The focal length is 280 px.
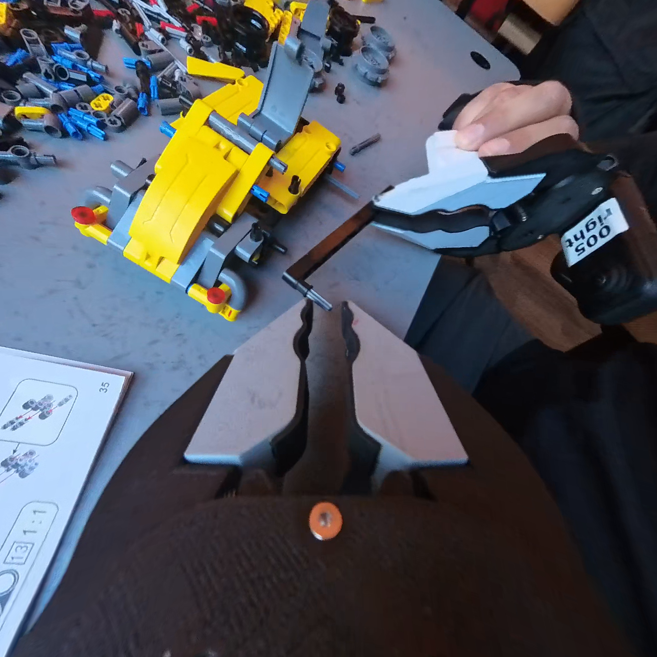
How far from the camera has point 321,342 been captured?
16.3 centimetres

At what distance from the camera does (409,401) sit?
7.8 cm

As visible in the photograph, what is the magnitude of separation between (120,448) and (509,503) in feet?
0.456

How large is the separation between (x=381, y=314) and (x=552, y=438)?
0.530ft

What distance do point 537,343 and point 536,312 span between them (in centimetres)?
123.3

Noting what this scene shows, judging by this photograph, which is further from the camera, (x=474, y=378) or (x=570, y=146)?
(x=474, y=378)

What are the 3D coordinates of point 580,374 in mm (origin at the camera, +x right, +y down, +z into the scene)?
(213, 39, 233)

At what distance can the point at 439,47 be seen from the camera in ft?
1.163

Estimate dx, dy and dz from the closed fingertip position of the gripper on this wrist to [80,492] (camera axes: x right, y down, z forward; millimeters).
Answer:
(-95, 78, -46)

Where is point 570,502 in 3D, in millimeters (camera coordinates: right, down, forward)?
(155, 111, 176)

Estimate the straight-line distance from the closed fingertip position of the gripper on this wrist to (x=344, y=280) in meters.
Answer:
0.037

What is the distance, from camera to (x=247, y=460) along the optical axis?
0.209ft

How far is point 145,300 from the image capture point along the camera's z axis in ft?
0.456

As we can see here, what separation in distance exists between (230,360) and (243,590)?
6.1 cm

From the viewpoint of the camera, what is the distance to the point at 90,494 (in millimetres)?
108

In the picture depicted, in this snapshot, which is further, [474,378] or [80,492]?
[474,378]

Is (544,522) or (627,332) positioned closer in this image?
(544,522)

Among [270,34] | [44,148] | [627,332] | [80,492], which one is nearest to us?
[80,492]

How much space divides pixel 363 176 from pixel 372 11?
271 mm

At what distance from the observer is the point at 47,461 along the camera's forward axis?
106 millimetres

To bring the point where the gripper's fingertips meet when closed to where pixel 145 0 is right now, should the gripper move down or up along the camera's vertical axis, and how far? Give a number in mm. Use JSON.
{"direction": "up", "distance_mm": 230}

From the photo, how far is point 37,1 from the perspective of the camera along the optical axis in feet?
0.551

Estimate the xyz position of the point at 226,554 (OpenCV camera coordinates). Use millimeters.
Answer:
(-17, 37, 46)

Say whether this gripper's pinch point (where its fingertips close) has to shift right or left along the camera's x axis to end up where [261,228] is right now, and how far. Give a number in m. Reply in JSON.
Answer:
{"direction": "left", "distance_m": 0.034}

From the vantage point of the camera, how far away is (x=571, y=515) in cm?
17.2

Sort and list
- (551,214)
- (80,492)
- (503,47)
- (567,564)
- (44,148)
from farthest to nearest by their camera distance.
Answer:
(503,47) > (551,214) > (44,148) > (80,492) > (567,564)

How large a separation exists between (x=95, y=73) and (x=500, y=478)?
10.98 inches
